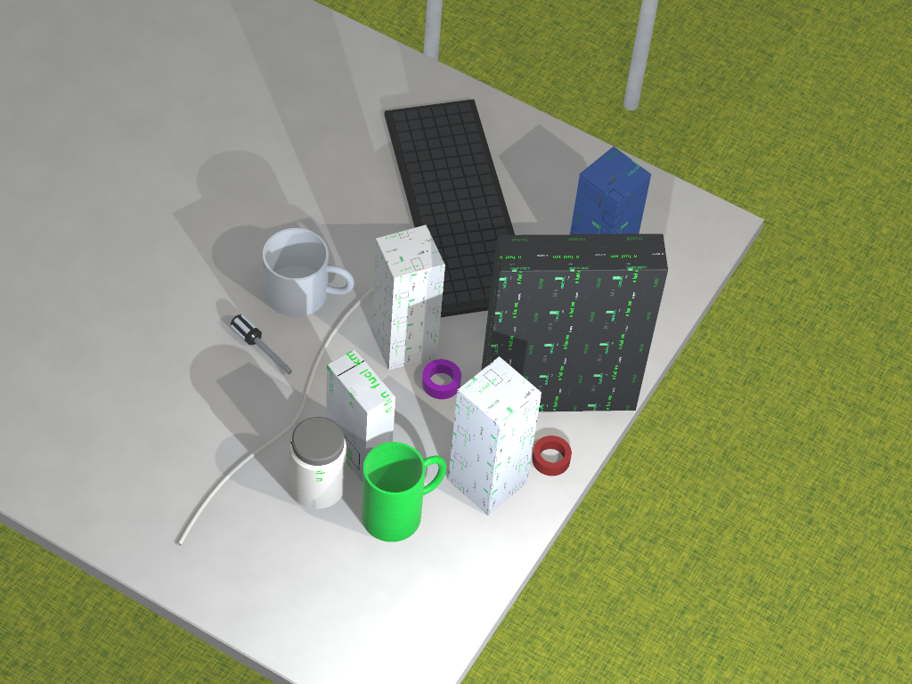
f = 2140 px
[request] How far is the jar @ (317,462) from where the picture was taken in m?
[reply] 2.57 meters.
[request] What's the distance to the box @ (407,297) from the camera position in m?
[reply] 2.67 meters.
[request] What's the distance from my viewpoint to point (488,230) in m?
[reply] 2.91 meters.
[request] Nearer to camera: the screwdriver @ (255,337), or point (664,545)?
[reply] The screwdriver @ (255,337).
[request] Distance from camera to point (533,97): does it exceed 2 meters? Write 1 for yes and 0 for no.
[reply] 1
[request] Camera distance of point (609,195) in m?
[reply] 2.72 meters.
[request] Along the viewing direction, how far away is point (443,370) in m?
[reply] 2.78 meters.
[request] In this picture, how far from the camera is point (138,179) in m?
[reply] 2.95 meters.
